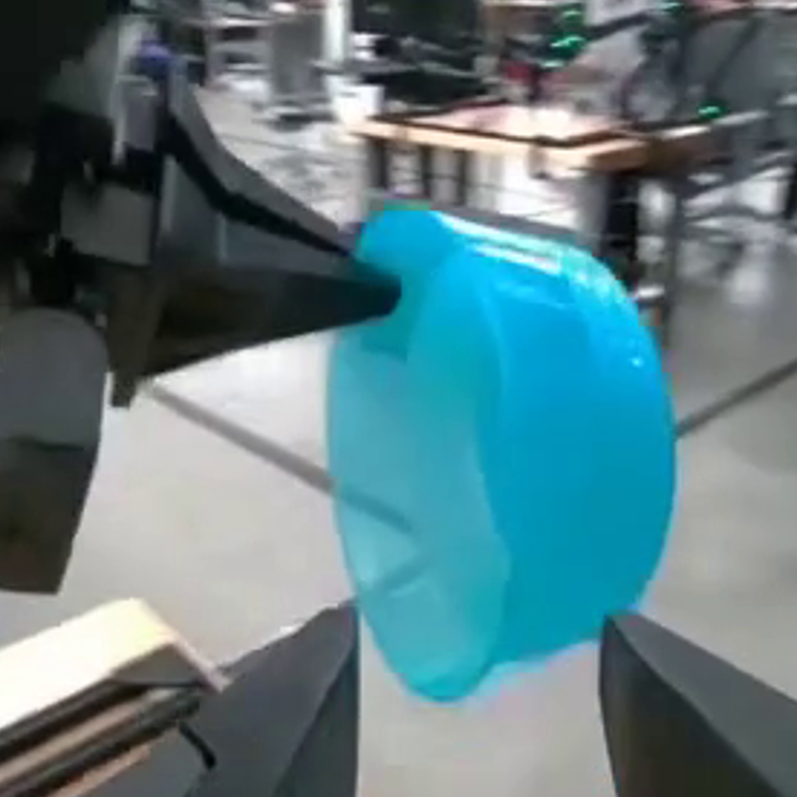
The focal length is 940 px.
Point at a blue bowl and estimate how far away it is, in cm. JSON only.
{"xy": [501, 394], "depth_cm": 19.6}
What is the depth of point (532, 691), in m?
2.039
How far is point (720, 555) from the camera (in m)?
2.438
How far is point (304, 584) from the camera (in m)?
2.395
